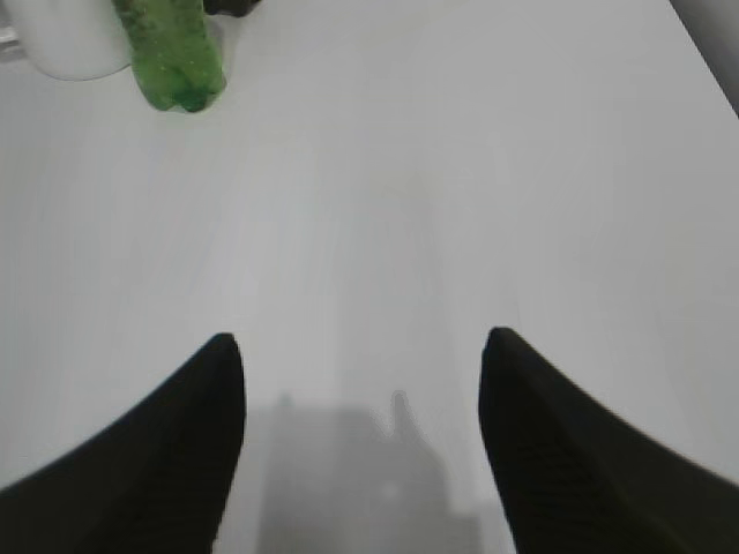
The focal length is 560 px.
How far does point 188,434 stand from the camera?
0.087 meters

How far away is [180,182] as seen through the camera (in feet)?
1.204

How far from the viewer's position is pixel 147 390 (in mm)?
286

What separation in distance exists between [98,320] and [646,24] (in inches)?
18.72

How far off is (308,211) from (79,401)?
0.162 metres

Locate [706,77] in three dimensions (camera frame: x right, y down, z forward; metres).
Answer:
(0.258, -0.137, 0.441)

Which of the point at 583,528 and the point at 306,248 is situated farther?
the point at 306,248

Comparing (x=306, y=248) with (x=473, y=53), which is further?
(x=473, y=53)

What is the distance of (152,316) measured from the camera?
0.309 metres

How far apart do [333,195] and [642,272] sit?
0.192 m

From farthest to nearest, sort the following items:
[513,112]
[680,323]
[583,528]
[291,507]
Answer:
[513,112] > [680,323] > [291,507] > [583,528]

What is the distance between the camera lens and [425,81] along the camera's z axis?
43.3 centimetres

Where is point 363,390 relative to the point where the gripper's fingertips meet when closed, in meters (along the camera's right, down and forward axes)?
(-0.003, 0.043, 0.167)

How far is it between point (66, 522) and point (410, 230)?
29.6 cm

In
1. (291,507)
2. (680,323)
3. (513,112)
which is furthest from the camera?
(513,112)

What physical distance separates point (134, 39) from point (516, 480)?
0.365 metres

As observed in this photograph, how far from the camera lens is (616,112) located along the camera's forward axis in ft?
1.362

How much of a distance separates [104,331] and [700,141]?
40.2 cm

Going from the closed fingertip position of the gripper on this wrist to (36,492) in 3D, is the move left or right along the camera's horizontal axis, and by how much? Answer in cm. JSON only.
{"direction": "left", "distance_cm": 3.9}

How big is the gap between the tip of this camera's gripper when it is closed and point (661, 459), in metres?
0.061

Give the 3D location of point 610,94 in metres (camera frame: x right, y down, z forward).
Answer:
(0.178, -0.121, 0.427)

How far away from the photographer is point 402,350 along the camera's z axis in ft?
0.989

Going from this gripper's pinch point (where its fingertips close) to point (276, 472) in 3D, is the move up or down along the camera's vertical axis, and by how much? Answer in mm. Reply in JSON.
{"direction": "down", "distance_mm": 75}

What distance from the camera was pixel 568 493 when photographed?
75 mm

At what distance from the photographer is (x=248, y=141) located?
1.283 feet

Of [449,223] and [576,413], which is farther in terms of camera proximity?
[449,223]

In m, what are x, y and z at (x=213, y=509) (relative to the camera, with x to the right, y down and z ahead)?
(-0.028, 0.044, 0.099)
